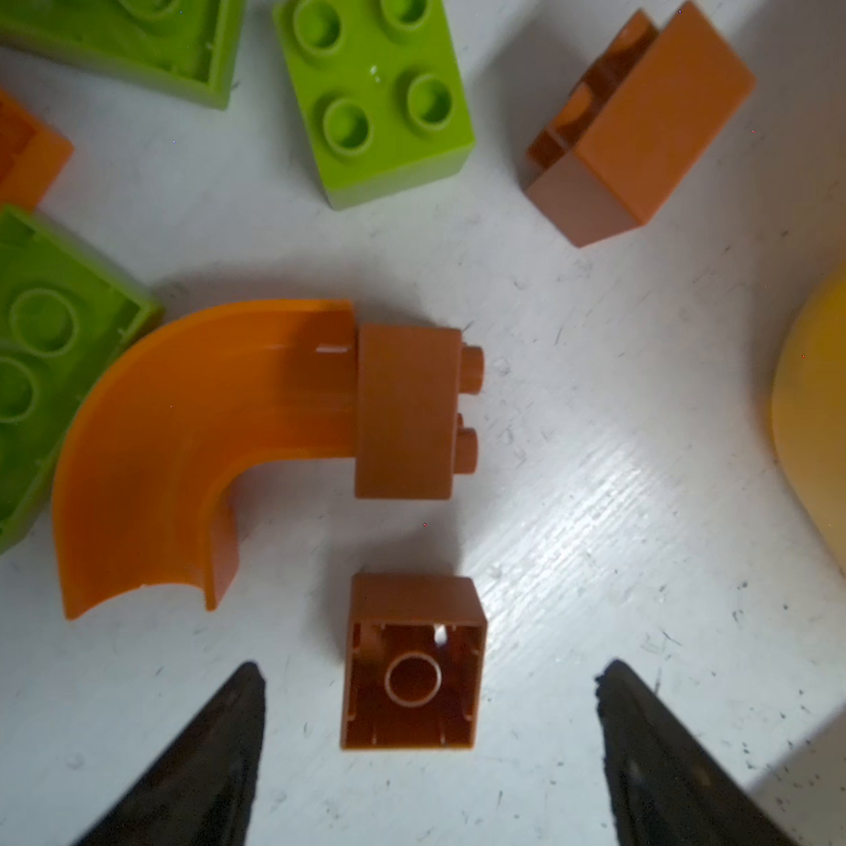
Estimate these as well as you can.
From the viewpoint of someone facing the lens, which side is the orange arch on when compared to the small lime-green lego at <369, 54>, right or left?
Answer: right
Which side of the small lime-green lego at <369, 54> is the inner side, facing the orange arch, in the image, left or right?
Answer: left
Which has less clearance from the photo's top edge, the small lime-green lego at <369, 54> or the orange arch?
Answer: the small lime-green lego
